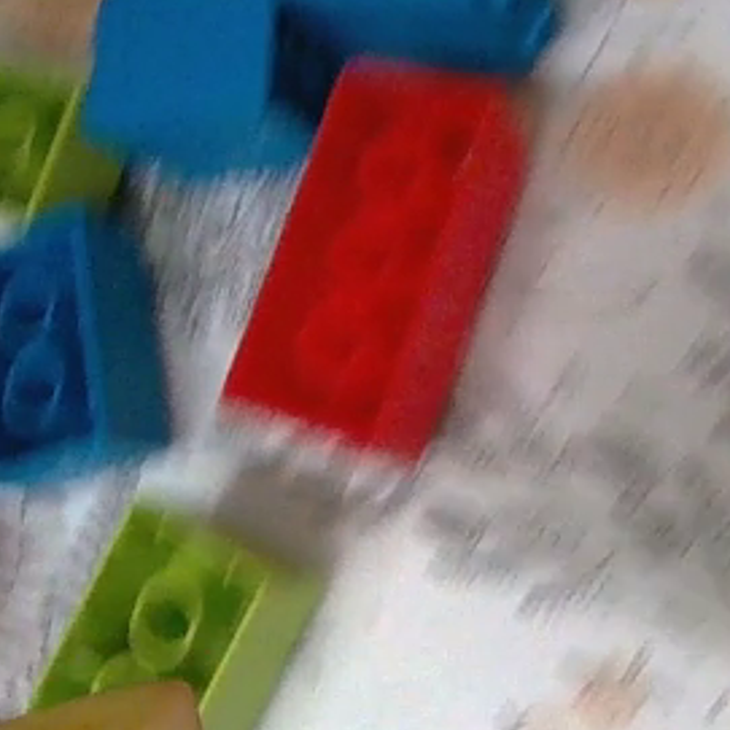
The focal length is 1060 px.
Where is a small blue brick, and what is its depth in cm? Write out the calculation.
Pixel: (60, 365)
Edge pixels: (41, 217), (71, 474)
Span in the image = sqrt((71 - 41)^2 + (474 - 217)^2) = 259 px
True span ≈ 5.1 cm
Distance from the camera = focal length * true span / span in the image = 1060 * 5.1 / 259 = 20.9 cm
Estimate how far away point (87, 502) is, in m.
0.213
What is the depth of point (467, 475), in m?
0.189
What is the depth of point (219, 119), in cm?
18.6
